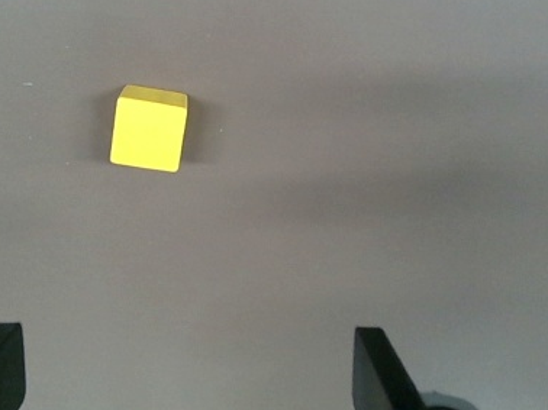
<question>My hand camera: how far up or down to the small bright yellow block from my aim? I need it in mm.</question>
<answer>37 millimeters up</answer>
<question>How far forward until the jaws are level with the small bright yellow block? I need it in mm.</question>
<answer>238 millimeters</answer>
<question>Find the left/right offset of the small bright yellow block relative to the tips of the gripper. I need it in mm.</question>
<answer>45 millimeters to the left</answer>
